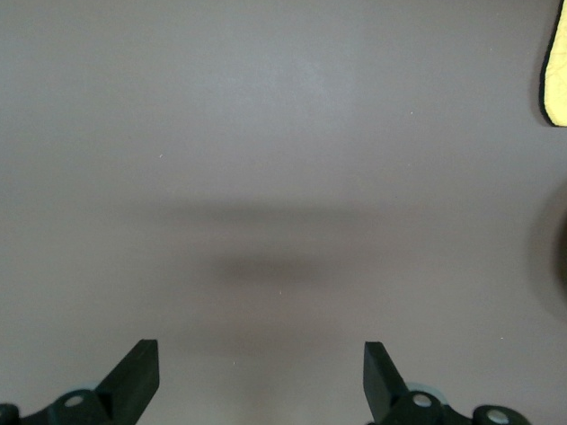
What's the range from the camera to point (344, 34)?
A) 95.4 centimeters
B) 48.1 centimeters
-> B
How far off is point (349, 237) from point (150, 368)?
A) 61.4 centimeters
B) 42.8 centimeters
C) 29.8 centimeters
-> B
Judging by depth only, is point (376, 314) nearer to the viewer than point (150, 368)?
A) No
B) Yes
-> A
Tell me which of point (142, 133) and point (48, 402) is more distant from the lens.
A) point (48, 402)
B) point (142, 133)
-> A
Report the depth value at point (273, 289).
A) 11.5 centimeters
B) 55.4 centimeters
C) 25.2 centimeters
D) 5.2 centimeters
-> B
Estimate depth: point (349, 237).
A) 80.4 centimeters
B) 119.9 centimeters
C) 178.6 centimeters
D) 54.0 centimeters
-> D
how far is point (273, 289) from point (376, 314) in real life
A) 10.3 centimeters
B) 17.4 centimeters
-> B
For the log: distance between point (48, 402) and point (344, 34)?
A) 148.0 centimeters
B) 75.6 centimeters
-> B
